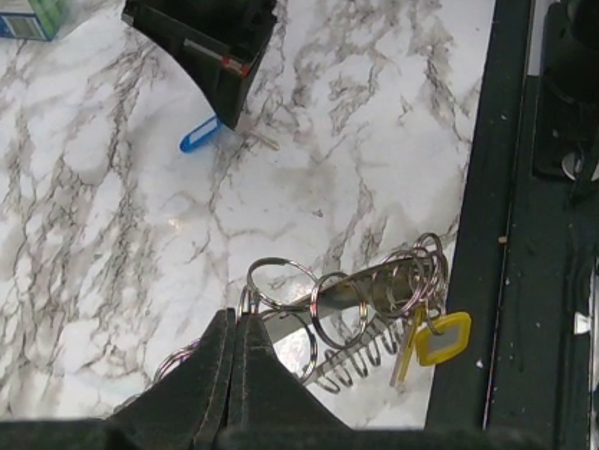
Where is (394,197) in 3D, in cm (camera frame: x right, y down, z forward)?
(7.6, -2.2, 46.1)

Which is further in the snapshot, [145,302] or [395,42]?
[395,42]

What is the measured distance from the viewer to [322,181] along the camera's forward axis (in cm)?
47.4

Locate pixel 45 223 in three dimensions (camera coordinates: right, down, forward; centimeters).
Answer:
(-21.9, -0.1, 47.2)

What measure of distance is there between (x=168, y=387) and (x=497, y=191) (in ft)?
1.357

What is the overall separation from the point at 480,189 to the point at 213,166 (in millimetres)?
223

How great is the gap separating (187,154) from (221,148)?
0.031 meters

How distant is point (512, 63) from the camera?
0.528 m

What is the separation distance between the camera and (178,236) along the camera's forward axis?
456 millimetres

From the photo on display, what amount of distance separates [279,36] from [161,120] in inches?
5.79

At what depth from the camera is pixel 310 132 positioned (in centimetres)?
50.2

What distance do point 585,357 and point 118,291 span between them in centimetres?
34.0

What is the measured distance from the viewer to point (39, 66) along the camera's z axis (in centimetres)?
57.3

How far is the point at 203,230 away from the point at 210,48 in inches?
5.67

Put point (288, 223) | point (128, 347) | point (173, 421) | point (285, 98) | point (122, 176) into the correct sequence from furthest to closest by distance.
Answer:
1. point (285, 98)
2. point (122, 176)
3. point (288, 223)
4. point (128, 347)
5. point (173, 421)

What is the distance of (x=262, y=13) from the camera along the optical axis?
414 mm

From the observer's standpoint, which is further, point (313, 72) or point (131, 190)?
point (313, 72)

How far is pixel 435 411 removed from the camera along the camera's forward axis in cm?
37.4

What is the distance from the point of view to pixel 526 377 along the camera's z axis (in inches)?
14.98

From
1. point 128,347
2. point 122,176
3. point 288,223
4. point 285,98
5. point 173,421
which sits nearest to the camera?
point 173,421

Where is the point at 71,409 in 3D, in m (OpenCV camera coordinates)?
(-0.164, 0.132, 0.387)

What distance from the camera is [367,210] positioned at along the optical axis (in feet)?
1.496

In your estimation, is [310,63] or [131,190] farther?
[310,63]
